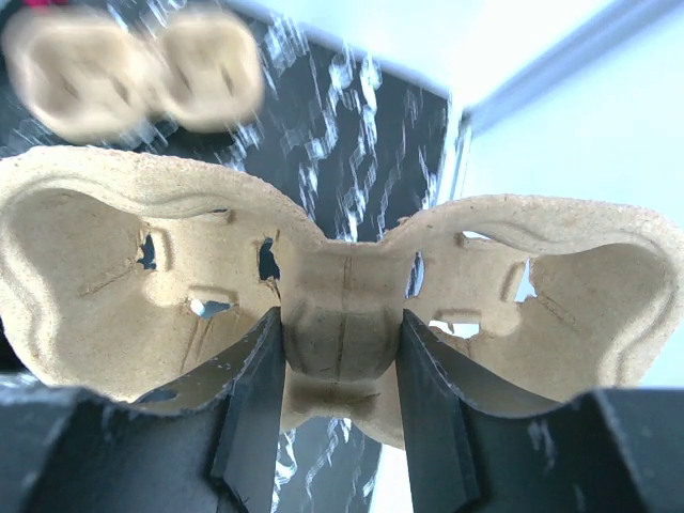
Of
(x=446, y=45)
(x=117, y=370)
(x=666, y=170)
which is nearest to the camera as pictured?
(x=117, y=370)

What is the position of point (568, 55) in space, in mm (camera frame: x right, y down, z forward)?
(234, -218, 438)

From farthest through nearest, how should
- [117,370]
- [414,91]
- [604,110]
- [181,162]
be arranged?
[414,91], [604,110], [117,370], [181,162]

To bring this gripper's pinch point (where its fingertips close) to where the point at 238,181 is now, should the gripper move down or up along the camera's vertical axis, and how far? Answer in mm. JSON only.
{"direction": "up", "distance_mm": 39}

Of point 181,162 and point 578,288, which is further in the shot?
point 578,288

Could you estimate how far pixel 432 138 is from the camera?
22.36 inches

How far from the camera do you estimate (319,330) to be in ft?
0.410

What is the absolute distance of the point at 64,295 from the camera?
129 mm

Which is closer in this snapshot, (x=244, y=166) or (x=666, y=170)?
(x=666, y=170)

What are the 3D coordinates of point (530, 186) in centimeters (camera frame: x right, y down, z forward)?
(20.3, -8.2, 45.9)

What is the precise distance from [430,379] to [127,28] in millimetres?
543

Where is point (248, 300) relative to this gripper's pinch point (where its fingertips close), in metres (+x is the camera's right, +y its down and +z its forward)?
(-0.035, -0.004, 0.010)

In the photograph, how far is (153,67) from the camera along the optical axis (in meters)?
0.403

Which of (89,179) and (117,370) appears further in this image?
(117,370)

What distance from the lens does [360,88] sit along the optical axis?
0.543 meters

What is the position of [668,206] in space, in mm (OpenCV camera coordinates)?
(239, -40, 307)

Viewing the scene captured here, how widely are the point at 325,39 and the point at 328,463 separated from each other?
519 millimetres

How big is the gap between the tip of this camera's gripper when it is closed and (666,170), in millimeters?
309

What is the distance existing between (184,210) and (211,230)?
3.4cm

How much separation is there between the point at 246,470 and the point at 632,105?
1.404 feet

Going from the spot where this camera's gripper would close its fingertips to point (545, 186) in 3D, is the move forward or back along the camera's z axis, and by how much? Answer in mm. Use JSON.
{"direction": "forward", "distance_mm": 287}

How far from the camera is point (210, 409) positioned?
63 millimetres

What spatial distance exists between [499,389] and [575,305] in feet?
0.297

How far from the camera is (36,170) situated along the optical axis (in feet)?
0.332

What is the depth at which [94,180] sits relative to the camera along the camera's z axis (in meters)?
0.103

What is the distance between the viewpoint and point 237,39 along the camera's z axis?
0.431 metres

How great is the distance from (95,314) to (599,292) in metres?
0.171
